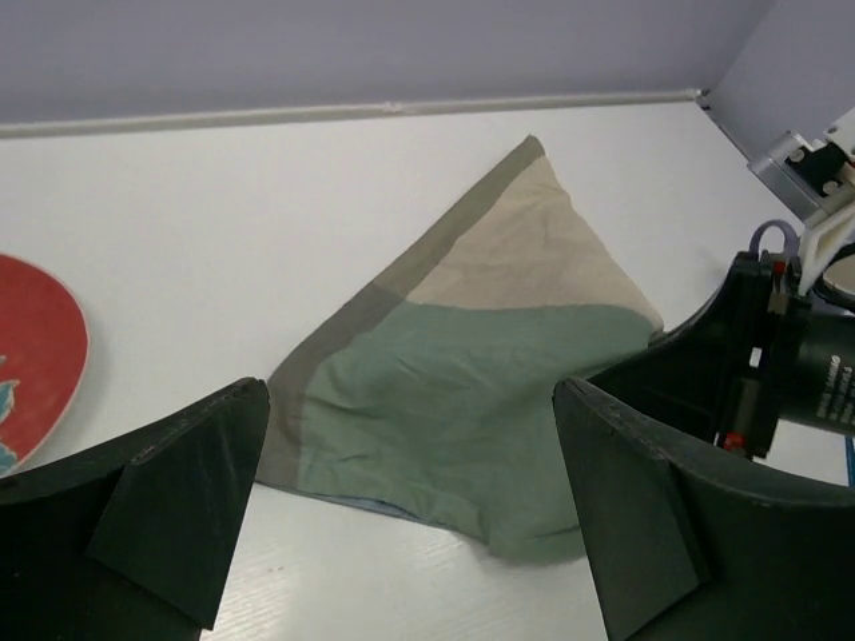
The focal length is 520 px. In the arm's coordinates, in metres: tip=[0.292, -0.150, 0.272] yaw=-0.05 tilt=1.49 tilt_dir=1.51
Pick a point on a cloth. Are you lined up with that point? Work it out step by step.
Cloth: pixel (414, 403)
Where the gripper would land if it went straight down: (347, 560)
Gap right in the image: about 0.043 m
Gap up in the image: about 0.117 m
Image right, in the arm's axes = (cos(yaw), sin(yaw)) = (cos(-0.05), sin(-0.05)) = (0.999, -0.050)
Image up, in the arm's axes = (-sin(yaw), cos(yaw)) = (0.050, 0.999)
Move = gap right * image right + gap up * image up = 0.043 * (0.999, -0.050) + 0.117 * (0.050, 0.999) = (0.049, 0.115) m
New position = tip + move = (0.292, -0.150) + (0.049, 0.115) = (0.341, -0.035) m
Distance to move = sqrt(0.049^2 + 0.115^2) = 0.125 m
Lined up (within 0.02 m)? 0.125 >= 0.02, so no
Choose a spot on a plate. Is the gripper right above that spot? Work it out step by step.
Plate: pixel (43, 326)
Where the gripper would land if it went straight down: (347, 560)
Gap right in the image: about -0.245 m
Gap up in the image: about 0.152 m
Image right, in the arm's axes = (cos(yaw), sin(yaw)) = (cos(-0.05), sin(-0.05)) = (0.999, -0.050)
Image up, in the arm's axes = (-sin(yaw), cos(yaw)) = (0.050, 0.999)
Move = gap right * image right + gap up * image up = -0.245 * (0.999, -0.050) + 0.152 * (0.050, 0.999) = (-0.237, 0.164) m
New position = tip + move = (0.292, -0.150) + (-0.237, 0.164) = (0.055, 0.014) m
Distance to move = sqrt((-0.237)^2 + 0.164^2) = 0.288 m
Lined up (within 0.02 m)? 0.288 >= 0.02, so no
